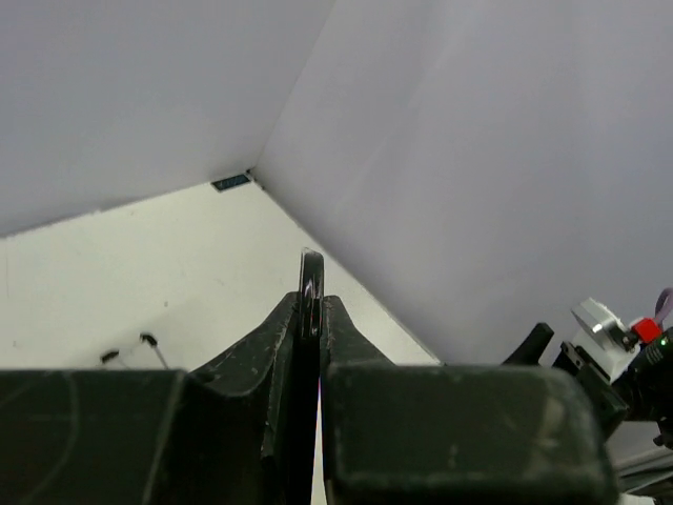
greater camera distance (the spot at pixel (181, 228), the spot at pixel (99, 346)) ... The spot at pixel (181, 228)
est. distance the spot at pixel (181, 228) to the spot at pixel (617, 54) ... 77.8 cm
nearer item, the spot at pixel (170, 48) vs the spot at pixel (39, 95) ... The spot at pixel (39, 95)
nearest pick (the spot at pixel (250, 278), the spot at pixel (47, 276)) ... The spot at pixel (47, 276)
